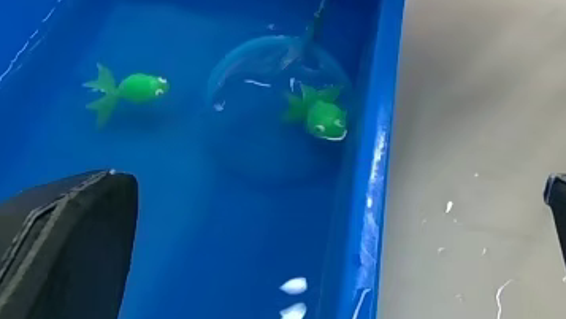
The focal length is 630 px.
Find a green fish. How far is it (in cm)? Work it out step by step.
Pixel: (317, 110)
Edges: (288, 109), (346, 115)
Span in pixels = √((346 − 288)² + (115 − 109)²) = 58 px
Physical span ≈ 2.9 cm
Depth = focal length × physical span ÷ span in pixels = 630 × 2.9 ÷ 58 = 31.5 cm
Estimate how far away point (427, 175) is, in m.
0.295
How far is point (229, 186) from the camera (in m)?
0.267
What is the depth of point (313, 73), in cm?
32.1
